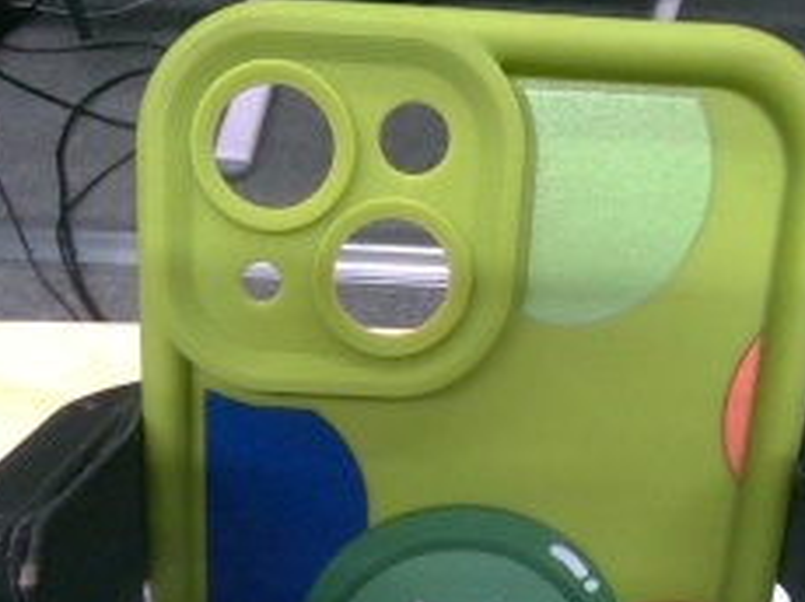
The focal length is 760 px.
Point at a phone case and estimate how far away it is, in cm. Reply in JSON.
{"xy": [470, 491], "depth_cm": 8.4}
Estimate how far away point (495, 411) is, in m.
0.083
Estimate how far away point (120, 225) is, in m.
1.250
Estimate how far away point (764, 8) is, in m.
1.631
